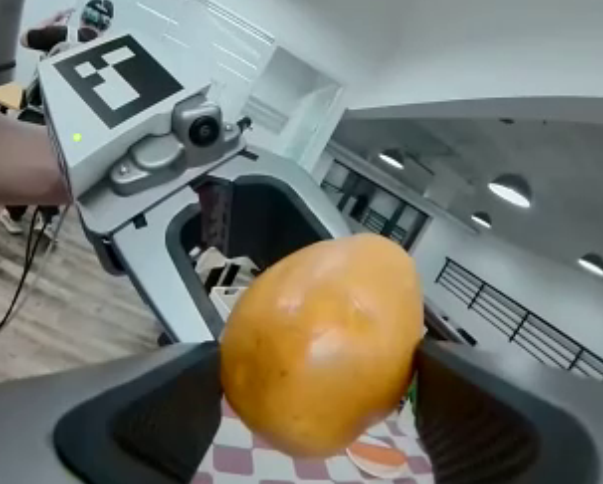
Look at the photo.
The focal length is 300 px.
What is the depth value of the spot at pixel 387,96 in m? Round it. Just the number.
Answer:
2.6
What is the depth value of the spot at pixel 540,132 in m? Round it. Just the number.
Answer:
3.4
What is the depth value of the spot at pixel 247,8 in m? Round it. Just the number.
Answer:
2.7
